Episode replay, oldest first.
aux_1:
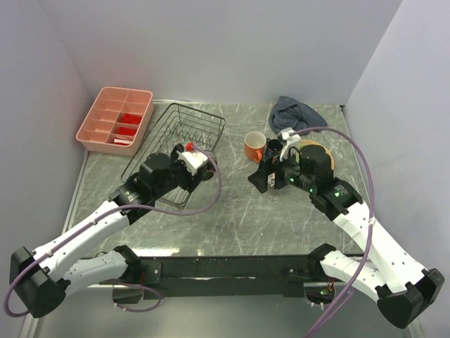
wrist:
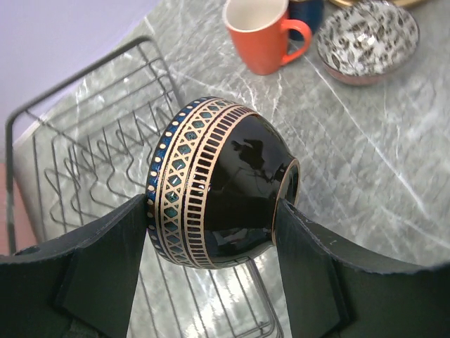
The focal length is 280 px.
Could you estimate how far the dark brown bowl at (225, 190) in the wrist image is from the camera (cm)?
Somewhere near 13.0 cm.
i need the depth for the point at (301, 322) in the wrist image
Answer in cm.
Roughly 9.1 cm.
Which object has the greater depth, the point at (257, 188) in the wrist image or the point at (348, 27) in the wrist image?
the point at (348, 27) in the wrist image
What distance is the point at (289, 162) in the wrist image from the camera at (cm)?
15.4 cm, roughly.
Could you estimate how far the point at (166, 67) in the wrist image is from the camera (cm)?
Close to 49.6 cm.
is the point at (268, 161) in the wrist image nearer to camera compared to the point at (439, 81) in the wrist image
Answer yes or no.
Yes.
